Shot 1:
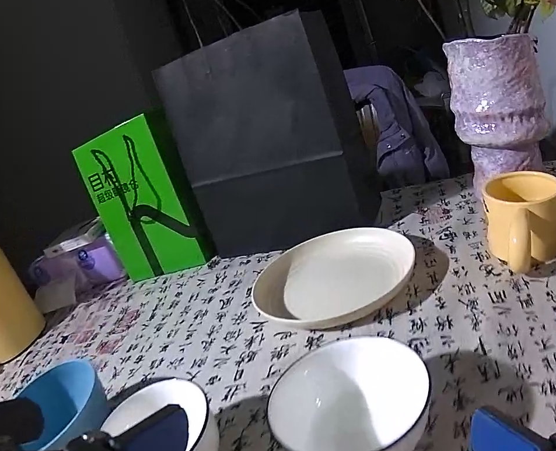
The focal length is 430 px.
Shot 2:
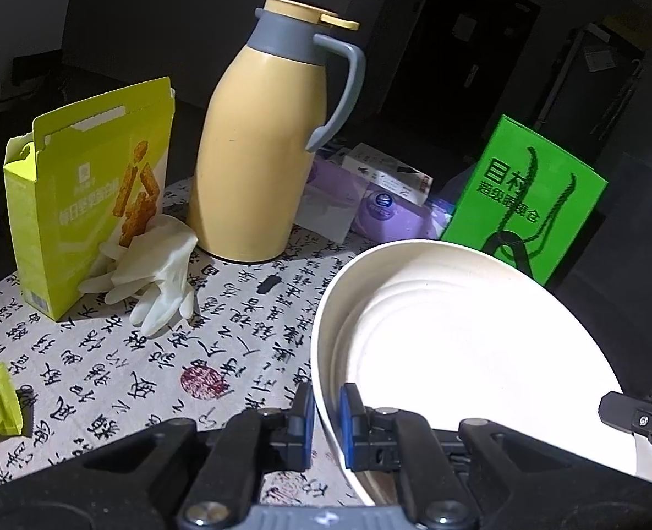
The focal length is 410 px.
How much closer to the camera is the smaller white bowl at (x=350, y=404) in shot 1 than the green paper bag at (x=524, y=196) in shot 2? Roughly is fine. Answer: 20 centimeters
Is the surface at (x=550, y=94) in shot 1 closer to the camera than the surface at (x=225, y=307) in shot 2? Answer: no
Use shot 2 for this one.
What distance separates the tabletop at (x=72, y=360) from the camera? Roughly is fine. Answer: approx. 32 centimeters
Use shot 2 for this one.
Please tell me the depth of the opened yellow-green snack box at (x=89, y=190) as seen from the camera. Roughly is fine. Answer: approx. 33 centimeters
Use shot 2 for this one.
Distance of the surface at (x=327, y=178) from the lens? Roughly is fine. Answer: approx. 62 centimeters
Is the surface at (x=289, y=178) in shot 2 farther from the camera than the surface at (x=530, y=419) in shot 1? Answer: yes
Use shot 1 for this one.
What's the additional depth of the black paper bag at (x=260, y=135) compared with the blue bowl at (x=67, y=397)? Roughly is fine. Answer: approx. 15 centimeters
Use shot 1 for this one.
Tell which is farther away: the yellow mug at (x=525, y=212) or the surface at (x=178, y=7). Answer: the surface at (x=178, y=7)
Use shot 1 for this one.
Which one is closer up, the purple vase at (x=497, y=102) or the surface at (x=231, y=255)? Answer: the purple vase at (x=497, y=102)
